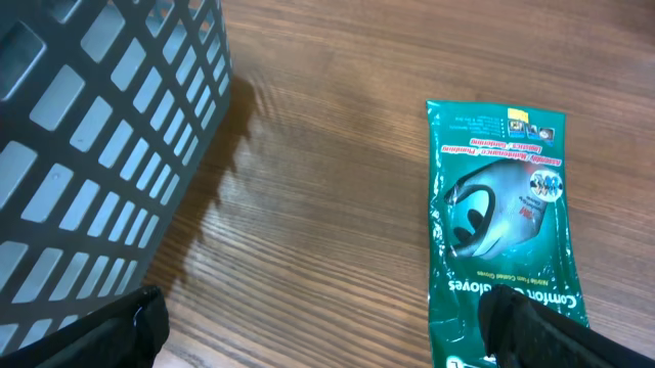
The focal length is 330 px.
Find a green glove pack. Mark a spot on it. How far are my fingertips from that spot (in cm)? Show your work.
Where the fingertips would meet: at (324, 303), depth ≈ 9.5 cm
Green glove pack: at (498, 216), depth ≈ 30.1 cm
Ahead = object depth - fingertip depth = 30.1 - 9.5 = 20.6 cm
Right of the fingertips ≈ 15.7 cm
Down from the fingertips ≈ -0.6 cm
Straight-line distance = sqrt(ahead^2 + right^2 + down^2) = sqrt(20.6^2 + 15.7^2 + (-0.6)^2) = 25.9 cm
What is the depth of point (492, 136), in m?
0.323
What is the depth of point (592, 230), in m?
0.314
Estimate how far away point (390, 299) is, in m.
0.293
